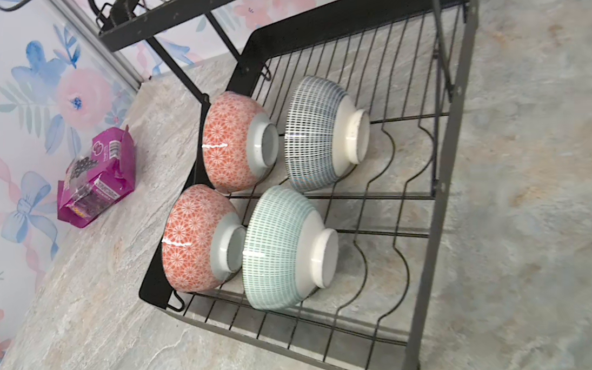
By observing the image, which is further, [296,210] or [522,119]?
[522,119]

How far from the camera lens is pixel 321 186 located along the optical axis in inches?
15.80

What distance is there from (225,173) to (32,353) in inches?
18.34

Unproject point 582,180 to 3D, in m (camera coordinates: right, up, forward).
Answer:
(0.226, -0.001, 0.352)

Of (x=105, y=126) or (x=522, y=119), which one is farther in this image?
(x=105, y=126)

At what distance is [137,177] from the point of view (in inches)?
25.99

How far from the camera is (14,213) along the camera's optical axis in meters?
0.638

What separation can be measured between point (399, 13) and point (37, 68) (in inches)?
26.93

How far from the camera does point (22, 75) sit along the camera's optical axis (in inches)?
26.37

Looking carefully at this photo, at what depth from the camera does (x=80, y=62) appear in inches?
30.88

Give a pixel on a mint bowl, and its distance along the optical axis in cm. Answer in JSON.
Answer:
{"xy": [282, 249], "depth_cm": 30.5}

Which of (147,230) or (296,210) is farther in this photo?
(147,230)

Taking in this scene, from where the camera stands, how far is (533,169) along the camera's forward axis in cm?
37.3

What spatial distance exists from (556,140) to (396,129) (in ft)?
0.450

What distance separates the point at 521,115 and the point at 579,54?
0.072m

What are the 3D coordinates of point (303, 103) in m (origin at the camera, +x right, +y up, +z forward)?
(0.003, 0.072, 0.371)

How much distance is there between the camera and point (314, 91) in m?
0.380

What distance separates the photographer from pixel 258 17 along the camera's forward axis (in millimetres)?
675

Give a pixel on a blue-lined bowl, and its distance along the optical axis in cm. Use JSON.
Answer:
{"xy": [321, 130], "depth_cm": 36.7}
